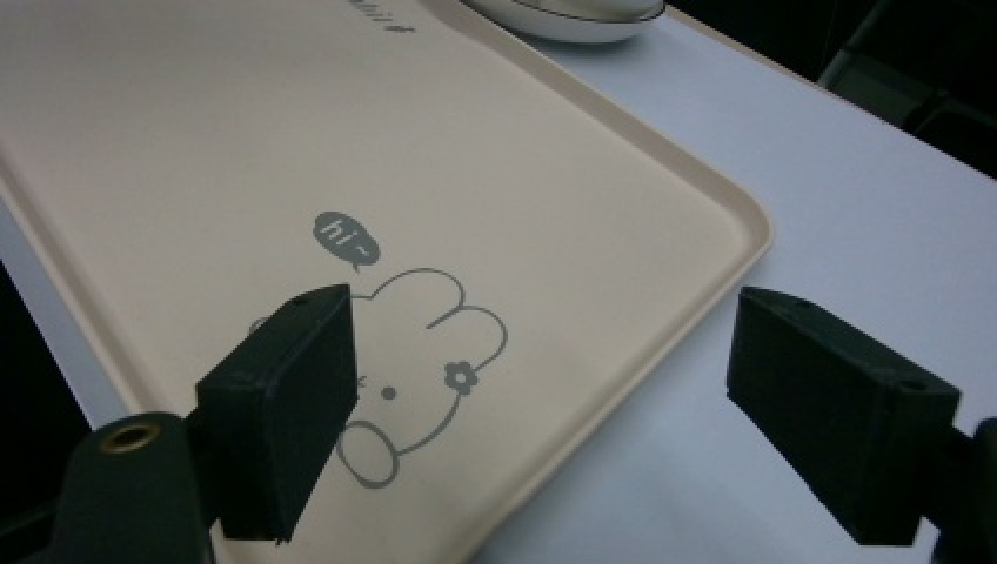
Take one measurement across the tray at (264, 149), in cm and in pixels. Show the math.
Actual size ≈ 24.8 cm
Opposite edges: (55, 282), (734, 282)
Size in pixels = 734 − 55 = 679 px
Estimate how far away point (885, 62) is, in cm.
155.0
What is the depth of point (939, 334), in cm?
24.1
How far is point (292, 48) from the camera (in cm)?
28.4
